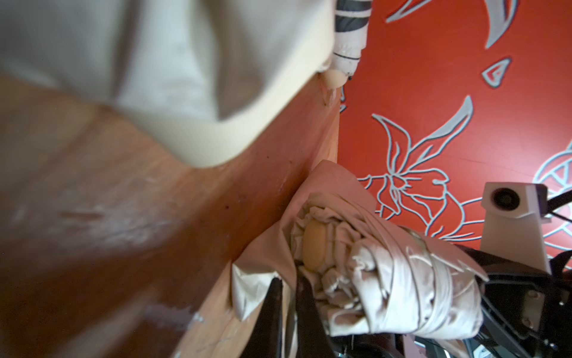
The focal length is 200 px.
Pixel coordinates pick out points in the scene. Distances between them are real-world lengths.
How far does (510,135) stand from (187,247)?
565 mm

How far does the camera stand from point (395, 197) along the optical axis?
542mm

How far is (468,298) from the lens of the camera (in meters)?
0.132

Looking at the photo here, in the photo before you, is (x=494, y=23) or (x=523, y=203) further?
(x=494, y=23)

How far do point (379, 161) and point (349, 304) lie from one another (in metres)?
0.459

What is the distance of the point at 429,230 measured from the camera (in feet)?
1.826

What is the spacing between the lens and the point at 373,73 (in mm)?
415

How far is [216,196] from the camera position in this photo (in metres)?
0.082

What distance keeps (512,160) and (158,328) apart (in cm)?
60.2

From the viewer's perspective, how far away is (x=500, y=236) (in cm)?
21.8

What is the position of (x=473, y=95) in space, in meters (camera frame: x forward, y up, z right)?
(0.374, 0.137, 0.344)

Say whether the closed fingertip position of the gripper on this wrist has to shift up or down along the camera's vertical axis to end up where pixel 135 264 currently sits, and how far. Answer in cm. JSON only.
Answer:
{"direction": "up", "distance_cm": 2.7}

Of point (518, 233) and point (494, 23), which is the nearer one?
point (518, 233)

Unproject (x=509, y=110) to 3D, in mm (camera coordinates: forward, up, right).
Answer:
(366, 108, 403)

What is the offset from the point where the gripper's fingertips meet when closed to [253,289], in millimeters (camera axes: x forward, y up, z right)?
(11, -7, -19)

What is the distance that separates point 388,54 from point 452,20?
100 millimetres

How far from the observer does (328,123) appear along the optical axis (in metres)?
0.296

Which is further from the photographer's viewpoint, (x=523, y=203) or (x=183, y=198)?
(x=523, y=203)

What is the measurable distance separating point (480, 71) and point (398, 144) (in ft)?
0.585

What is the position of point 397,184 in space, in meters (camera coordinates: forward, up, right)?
(0.519, -0.026, 0.281)

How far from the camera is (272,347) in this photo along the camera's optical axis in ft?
0.198

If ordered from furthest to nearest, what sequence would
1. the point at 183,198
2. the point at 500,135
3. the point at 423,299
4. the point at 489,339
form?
the point at 500,135 > the point at 489,339 > the point at 423,299 > the point at 183,198

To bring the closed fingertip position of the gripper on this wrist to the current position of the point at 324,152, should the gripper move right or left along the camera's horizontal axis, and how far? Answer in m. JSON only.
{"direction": "right", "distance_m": 0.053}

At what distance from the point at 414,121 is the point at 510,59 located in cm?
15.8

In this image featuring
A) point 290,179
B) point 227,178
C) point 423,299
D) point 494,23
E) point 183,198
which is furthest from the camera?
point 494,23

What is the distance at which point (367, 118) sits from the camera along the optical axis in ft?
1.520

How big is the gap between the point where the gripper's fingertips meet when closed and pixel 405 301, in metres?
0.069
